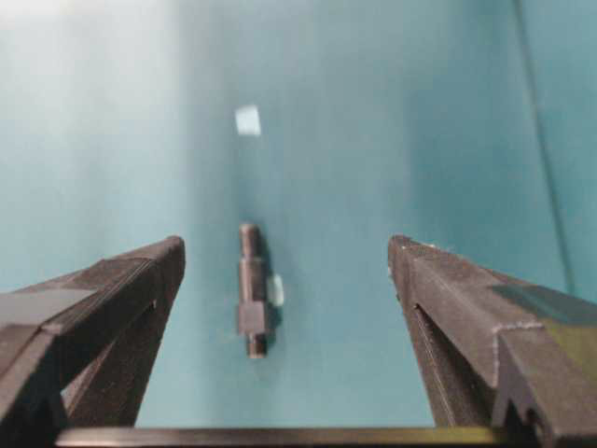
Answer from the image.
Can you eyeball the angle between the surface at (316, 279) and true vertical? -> 90 deg
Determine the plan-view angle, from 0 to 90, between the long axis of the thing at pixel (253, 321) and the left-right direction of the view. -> 89 deg
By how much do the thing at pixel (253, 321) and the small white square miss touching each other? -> 5cm
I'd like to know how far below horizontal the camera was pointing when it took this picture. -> 81 deg
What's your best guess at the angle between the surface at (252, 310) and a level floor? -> 10 deg
